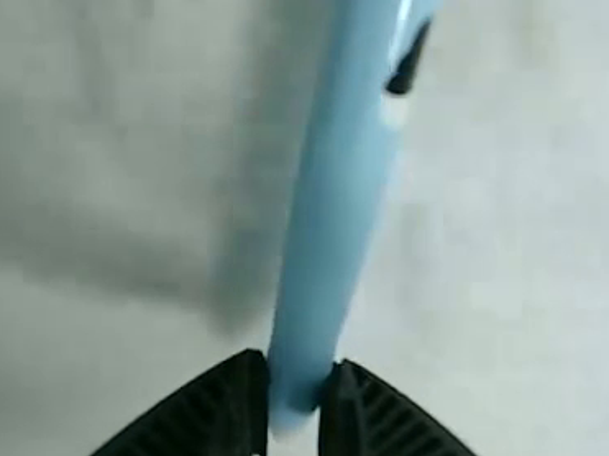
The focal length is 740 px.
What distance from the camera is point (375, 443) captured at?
10.7 centimetres

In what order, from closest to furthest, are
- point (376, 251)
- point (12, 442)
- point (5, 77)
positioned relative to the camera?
point (5, 77) → point (376, 251) → point (12, 442)

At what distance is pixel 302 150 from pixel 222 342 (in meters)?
0.050

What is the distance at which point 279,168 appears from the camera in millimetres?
105

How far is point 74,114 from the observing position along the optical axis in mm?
95

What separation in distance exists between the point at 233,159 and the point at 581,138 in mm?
48

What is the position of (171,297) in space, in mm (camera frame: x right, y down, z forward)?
(-22, 12, 123)

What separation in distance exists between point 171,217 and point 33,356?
45mm

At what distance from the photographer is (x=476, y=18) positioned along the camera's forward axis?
9.0 centimetres

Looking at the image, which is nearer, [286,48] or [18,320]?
[286,48]

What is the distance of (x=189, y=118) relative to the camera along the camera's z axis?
0.319ft

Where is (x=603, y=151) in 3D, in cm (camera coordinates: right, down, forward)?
(4.2, -1.1, 10.5)

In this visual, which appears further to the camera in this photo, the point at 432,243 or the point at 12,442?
the point at 12,442

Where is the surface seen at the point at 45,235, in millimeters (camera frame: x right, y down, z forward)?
(-38, 1, 111)

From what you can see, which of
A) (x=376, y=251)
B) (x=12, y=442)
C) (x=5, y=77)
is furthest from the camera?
(x=12, y=442)

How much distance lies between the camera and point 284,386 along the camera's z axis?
126mm

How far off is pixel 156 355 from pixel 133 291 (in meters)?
0.019

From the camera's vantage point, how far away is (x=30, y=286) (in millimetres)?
119

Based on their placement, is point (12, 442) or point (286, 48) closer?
point (286, 48)

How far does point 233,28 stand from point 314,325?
0.155 ft

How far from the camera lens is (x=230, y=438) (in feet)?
0.367

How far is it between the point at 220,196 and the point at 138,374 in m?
0.049

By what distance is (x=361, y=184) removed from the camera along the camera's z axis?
9.5 centimetres
